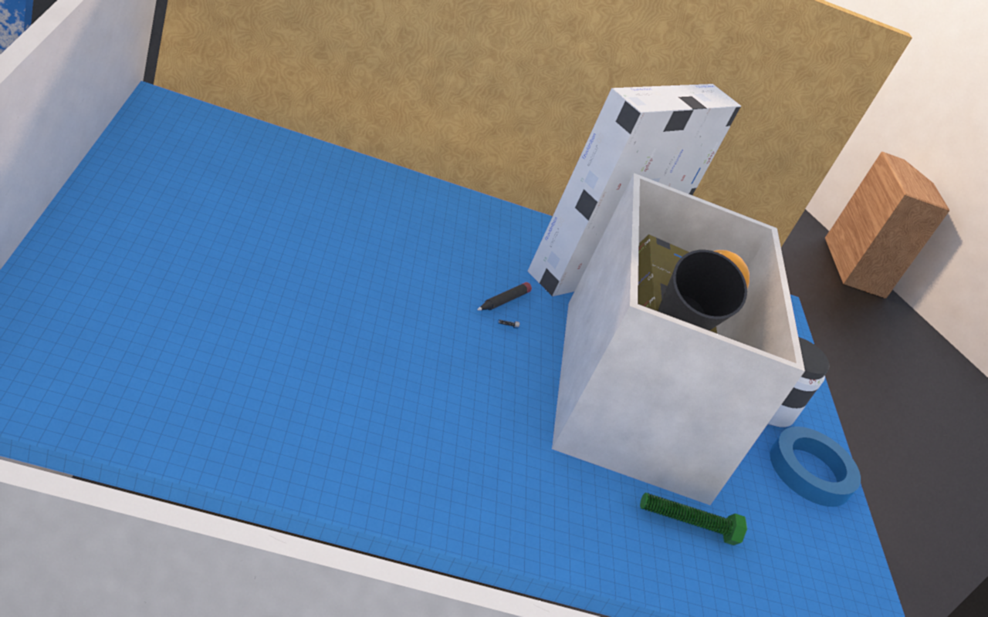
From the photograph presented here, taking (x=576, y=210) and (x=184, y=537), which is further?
(x=576, y=210)

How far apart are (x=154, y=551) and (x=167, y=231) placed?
0.55 m

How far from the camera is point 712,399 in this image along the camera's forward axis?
1.14 m

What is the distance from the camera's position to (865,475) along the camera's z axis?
112.46 inches

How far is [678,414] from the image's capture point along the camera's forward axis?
115.8cm

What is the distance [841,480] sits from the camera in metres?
1.34

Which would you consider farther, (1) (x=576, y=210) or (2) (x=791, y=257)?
(2) (x=791, y=257)

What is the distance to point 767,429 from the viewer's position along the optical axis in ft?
4.55

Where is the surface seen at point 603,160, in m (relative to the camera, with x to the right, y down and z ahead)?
(0.140, -0.190, 1.341)

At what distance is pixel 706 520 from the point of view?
1.18 m

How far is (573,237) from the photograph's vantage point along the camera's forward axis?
140.3 centimetres

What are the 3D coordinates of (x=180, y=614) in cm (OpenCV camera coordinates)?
(-25.8, 25.2, 86.2)

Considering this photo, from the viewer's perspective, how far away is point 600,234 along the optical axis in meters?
1.42

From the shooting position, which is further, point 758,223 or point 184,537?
point 758,223

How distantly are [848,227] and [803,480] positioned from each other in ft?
8.83

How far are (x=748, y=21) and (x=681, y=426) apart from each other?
0.75m

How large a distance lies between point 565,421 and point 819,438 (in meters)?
0.39
